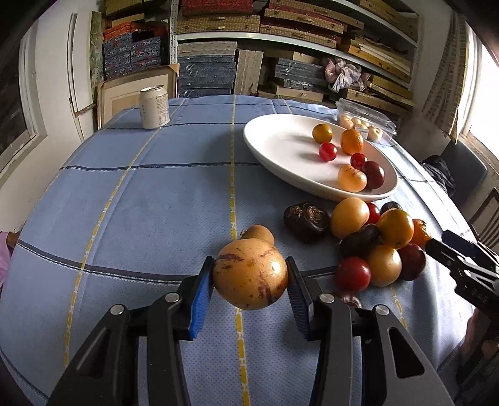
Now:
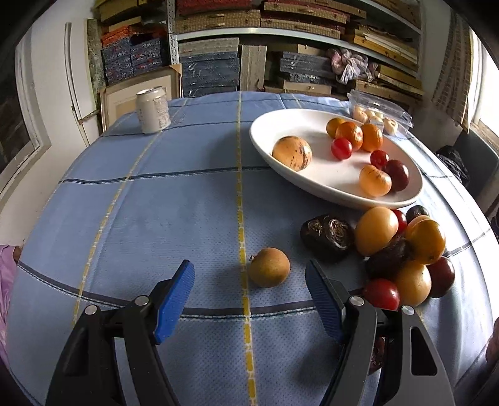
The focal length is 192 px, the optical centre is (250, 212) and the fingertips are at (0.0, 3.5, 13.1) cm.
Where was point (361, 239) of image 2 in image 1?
[336, 224]
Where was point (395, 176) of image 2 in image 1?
[371, 175]
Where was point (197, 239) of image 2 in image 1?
[194, 220]
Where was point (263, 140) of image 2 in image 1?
[255, 140]
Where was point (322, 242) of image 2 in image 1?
[301, 223]
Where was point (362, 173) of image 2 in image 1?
[340, 171]
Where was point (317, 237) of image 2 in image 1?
[297, 219]
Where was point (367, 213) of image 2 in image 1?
[341, 202]
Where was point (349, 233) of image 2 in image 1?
[325, 218]
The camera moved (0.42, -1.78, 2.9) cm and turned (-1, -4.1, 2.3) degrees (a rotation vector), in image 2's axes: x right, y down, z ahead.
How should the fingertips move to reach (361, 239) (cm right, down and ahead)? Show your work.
Match in image 1: (336, 224)
Lens distortion: too large to triangulate
Estimated depth ≈ 13.6 cm
Right of the camera ≈ 9.0 cm
Down from the camera ≈ 2.2 cm
Offset = (right, down, depth) - fingertips = (9.0, 2.2, 13.6) - (0.0, 3.5, 13.1) = (9.0, -1.3, 0.5) cm
Between the fingers? no
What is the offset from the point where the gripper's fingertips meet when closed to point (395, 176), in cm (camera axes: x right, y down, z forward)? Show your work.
Match in image 1: (371, 175)
Lens distortion: large, but it has little effect on this depth
Without the rotation = (371, 175) rotated by (1, 4.1, -2.3) degrees = (390, 164)
Disparity in y = 164 - 176 = -12 px
Pixels from centre = 164 - 212 = -48 px
Depth = (focal length * move down - pixels from centre * move ahead) / disparity = (192 * (-1.78) - (-48) * 2.9) / (-12) = (-341.76 - (-139.2)) / (-12) = -202.56 / (-12) = 16.9 cm
Right of the camera ≈ 16.4 cm
Down from the camera ≈ -4.1 cm
Offset = (right, down, depth) - fingertips = (16.4, -4.1, 16.9) - (0.0, 3.5, 13.1) = (16.4, -7.6, 3.8) cm
Between the fingers? no
